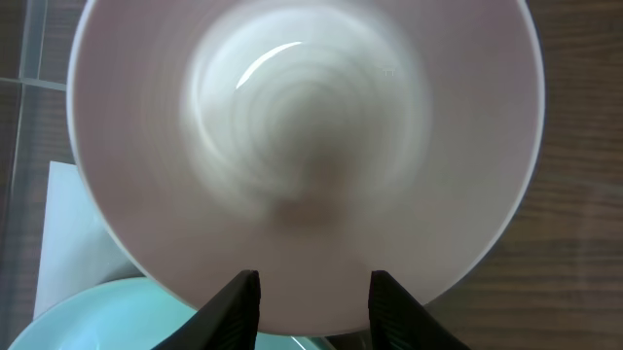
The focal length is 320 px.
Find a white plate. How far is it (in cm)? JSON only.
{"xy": [189, 191], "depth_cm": 13.6}
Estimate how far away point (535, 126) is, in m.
0.100
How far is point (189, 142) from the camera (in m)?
0.143
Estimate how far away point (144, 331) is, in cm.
16.0
